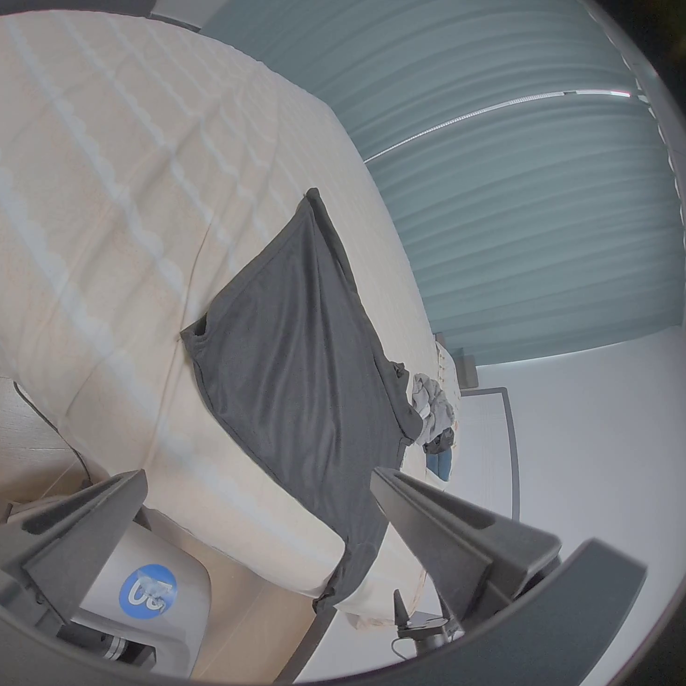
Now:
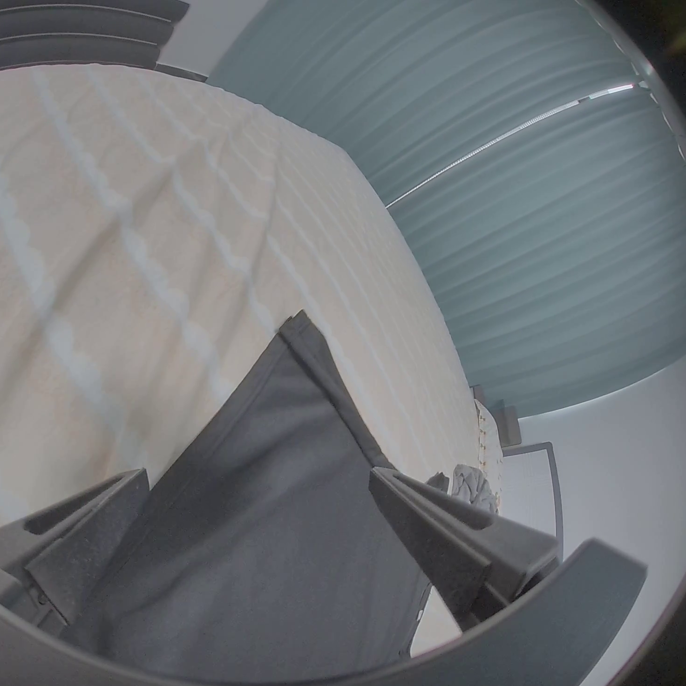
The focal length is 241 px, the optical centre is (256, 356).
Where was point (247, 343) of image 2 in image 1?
[269, 206]
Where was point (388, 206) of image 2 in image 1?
[365, 161]
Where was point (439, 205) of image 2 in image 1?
[412, 165]
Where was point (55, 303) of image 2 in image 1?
[173, 153]
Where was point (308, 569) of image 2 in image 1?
[313, 357]
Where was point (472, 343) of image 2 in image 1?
[436, 292]
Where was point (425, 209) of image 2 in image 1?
[399, 168]
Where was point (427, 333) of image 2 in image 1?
[391, 264]
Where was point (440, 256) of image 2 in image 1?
[410, 211]
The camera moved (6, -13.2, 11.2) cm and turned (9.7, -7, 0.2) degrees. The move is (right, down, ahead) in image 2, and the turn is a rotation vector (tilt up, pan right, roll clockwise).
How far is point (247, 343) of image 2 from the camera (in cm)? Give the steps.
In image 1: (269, 206)
Lens distortion: too large to triangulate
Depth ≈ 19.4 cm
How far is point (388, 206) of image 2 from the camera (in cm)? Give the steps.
In image 1: (365, 161)
Lens distortion: too large to triangulate
Depth ≈ 113.1 cm
